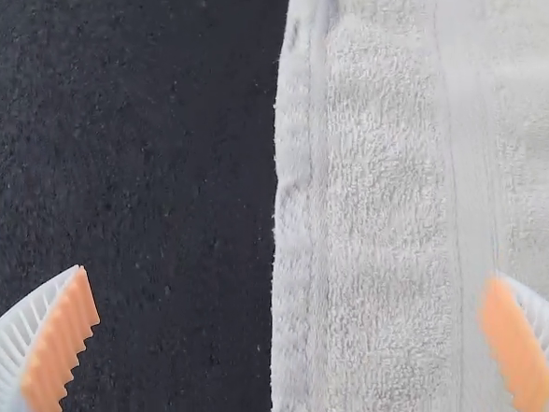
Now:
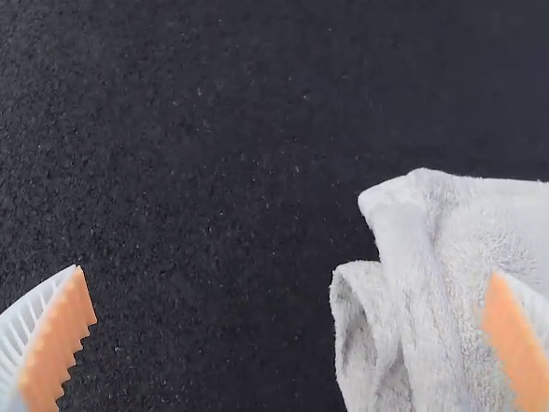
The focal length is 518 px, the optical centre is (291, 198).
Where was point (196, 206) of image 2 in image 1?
[157, 374]
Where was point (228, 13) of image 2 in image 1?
[196, 149]
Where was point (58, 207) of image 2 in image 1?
hidden
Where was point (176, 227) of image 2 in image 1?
[139, 392]
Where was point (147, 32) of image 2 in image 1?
[111, 172]
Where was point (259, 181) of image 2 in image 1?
[217, 355]
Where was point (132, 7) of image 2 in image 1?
[96, 138]
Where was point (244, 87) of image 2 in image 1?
[207, 247]
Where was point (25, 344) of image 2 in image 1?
on the gripper
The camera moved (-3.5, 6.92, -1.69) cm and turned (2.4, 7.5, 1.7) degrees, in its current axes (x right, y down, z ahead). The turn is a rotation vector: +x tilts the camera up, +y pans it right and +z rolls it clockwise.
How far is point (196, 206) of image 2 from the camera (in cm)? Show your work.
Match in image 1: (157, 374)
Lens distortion: too large to triangulate
Depth ≈ 17.7 cm
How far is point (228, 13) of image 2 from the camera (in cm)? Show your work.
Match in image 1: (196, 149)
Lens distortion: too large to triangulate
Depth ≈ 20.6 cm
